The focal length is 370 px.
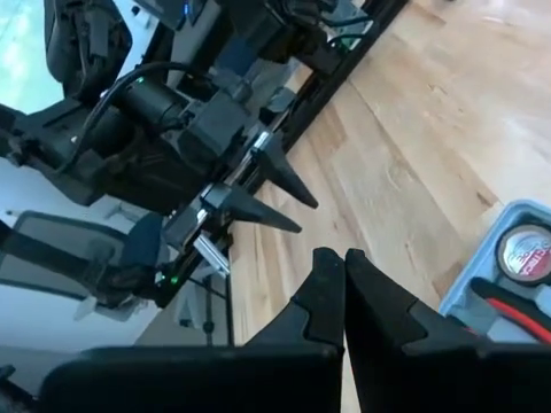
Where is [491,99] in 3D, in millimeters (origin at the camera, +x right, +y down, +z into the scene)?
(199, -99, 323)

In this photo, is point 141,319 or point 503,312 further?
point 141,319

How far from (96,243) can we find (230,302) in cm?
193.8

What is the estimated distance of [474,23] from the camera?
375 millimetres

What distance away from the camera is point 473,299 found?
0.831ft

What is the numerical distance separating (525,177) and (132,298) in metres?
0.762

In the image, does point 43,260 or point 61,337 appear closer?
point 43,260

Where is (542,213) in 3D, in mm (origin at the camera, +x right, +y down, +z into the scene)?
(180, 5, 233)

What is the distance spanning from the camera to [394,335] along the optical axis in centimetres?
6.0

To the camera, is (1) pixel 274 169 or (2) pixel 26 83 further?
(2) pixel 26 83

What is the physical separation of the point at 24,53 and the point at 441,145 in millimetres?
2704

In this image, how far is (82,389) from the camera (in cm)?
3.6

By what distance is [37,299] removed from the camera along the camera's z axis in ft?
7.802

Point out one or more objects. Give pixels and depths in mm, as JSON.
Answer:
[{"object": "round red-and-white tape measure", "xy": [526, 252], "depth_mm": 236}]

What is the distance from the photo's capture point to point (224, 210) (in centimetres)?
32.2

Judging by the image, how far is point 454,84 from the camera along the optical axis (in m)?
0.369

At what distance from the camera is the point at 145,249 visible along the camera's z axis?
1994 millimetres

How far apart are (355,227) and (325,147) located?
0.526 feet
